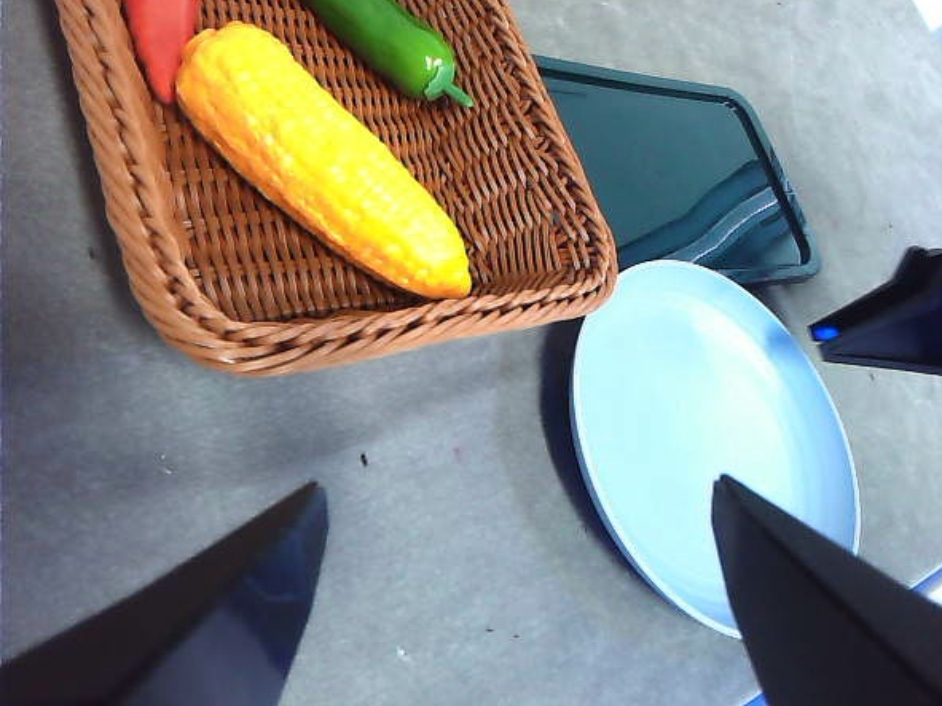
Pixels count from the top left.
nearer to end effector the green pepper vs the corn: The corn.
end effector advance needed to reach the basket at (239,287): 0.163 meters.
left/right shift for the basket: 0.110 meters to the left.
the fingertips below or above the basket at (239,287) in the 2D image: Below.
